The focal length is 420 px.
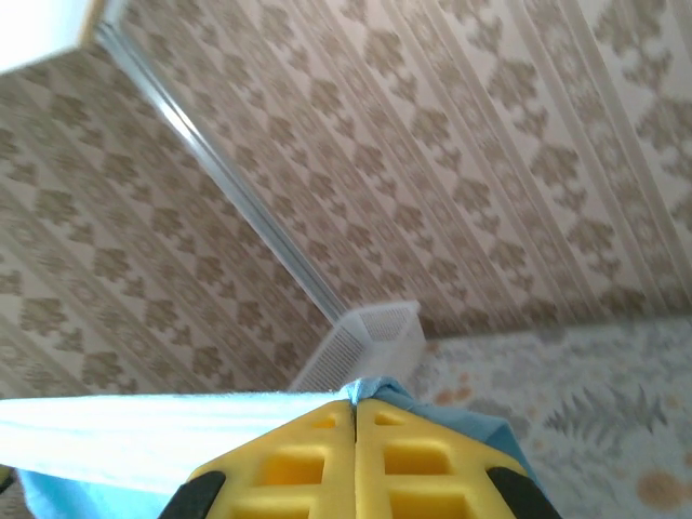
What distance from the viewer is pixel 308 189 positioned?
0.907 metres

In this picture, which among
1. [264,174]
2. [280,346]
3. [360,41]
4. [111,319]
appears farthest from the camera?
[280,346]

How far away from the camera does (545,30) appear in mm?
515

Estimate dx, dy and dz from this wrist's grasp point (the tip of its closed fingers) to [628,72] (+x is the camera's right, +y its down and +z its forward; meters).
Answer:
(0.335, -0.259, 0.408)

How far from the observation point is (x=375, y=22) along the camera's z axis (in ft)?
1.999

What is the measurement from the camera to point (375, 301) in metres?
1.041

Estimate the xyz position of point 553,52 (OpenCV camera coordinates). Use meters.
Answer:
(0.257, -0.260, 0.526)

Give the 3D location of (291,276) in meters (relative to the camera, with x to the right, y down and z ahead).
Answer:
(-0.146, 0.043, 1.068)

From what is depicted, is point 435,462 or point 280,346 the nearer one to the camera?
point 435,462

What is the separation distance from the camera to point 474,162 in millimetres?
676

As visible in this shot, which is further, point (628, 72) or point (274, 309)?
point (274, 309)

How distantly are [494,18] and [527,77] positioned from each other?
0.282 feet

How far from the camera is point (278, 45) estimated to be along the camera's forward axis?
0.713m

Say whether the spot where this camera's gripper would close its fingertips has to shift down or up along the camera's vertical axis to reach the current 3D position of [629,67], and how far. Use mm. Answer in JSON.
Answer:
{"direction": "up", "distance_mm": 264}

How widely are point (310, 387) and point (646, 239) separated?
0.718 metres

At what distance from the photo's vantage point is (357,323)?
1.089 meters

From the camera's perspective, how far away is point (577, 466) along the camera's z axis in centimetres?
55.1

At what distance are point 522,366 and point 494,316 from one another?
0.143 m

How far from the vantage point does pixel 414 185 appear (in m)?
0.762

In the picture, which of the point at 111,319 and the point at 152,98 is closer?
the point at 111,319

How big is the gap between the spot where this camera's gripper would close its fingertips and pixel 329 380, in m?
0.952

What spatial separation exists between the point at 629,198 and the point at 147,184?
2.839ft

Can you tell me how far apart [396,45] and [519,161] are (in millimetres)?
252

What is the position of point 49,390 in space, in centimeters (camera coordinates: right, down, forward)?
(-49.7, 21.8, 69.1)

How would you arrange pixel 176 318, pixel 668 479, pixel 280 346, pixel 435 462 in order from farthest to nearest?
1. pixel 280 346
2. pixel 176 318
3. pixel 668 479
4. pixel 435 462

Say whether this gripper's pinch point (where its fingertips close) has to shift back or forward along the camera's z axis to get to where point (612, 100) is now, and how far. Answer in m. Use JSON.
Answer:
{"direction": "forward", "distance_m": 0.433}

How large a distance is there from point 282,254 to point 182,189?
276mm
